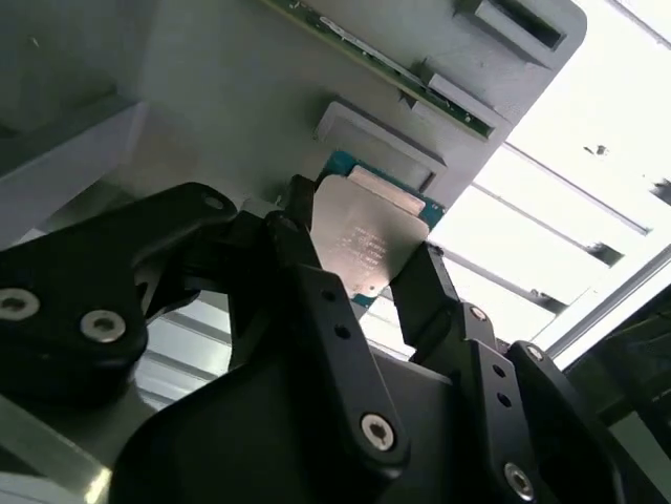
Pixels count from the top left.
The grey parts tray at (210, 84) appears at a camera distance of 0.171m.
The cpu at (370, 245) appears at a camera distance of 0.148m.
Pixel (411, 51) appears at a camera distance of 0.163m.
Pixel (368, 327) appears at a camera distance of 0.249m.
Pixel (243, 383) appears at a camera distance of 0.069m.
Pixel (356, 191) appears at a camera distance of 0.136m.
